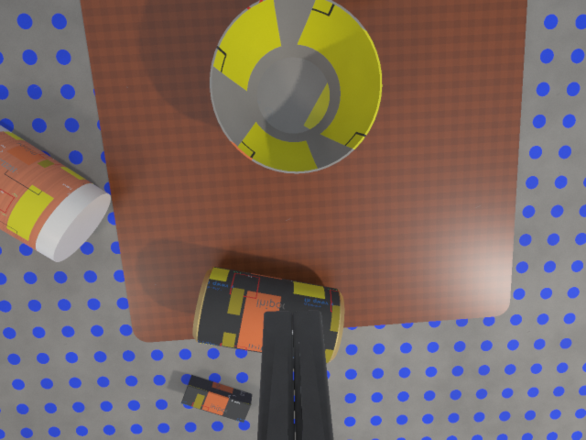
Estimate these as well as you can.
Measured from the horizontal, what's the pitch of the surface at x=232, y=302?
around 34 deg
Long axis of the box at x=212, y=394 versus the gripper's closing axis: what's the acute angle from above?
around 22 deg
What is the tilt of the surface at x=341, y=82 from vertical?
around 30 deg
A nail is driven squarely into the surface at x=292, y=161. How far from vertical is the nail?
around 66 deg
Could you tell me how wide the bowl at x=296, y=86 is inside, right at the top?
around 0.12 m
